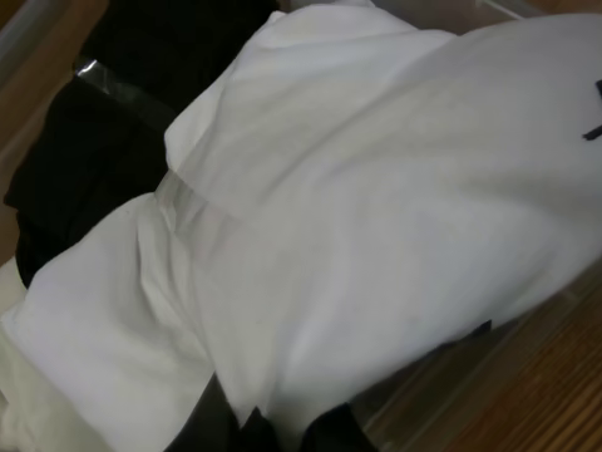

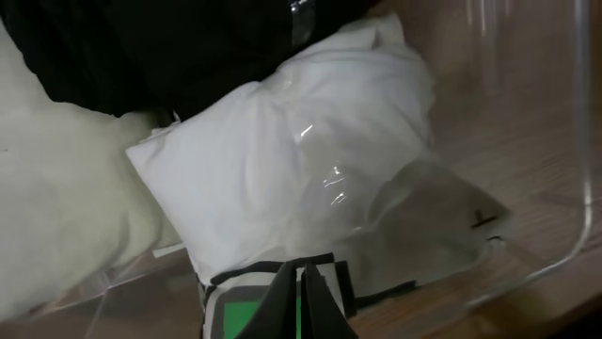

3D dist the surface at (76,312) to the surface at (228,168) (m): 0.203
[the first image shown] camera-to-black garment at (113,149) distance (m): 0.204
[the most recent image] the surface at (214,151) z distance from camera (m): 0.152
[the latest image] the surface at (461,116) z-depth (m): 0.281
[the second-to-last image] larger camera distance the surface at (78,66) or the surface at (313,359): surface at (78,66)
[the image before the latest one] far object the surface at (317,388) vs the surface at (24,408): surface at (24,408)
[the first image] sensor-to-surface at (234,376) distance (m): 0.078
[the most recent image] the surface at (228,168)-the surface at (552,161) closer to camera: surface at (228,168)
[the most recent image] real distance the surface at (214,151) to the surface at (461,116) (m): 0.234
